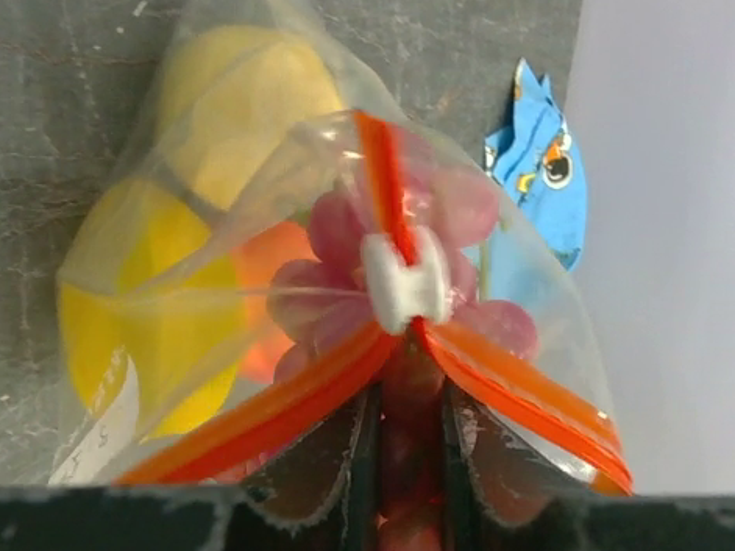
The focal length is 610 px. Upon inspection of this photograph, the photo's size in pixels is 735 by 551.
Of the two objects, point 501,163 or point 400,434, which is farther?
point 501,163

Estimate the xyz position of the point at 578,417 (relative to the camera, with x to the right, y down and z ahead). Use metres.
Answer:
(0.043, 0.029, 0.121)

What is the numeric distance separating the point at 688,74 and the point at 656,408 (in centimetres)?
36.5

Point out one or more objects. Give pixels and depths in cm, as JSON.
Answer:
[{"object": "white slider", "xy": [406, 278], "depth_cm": 11.4}]

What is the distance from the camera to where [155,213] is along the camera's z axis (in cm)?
24.4

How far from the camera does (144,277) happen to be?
22.8cm

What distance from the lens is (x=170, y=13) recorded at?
10.48 inches

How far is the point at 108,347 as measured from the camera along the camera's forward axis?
0.768ft

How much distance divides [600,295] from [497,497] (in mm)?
660

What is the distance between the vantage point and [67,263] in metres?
0.248

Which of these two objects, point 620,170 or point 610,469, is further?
point 620,170

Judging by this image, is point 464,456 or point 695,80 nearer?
point 464,456

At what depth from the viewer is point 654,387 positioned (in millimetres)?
651

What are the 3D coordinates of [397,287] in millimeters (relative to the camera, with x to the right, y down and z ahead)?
(6, 2, 113)

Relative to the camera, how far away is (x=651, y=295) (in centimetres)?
64.9

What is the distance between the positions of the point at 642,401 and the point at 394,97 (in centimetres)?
46.6

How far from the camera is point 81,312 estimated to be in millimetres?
239

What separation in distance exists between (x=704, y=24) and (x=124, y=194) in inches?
24.52
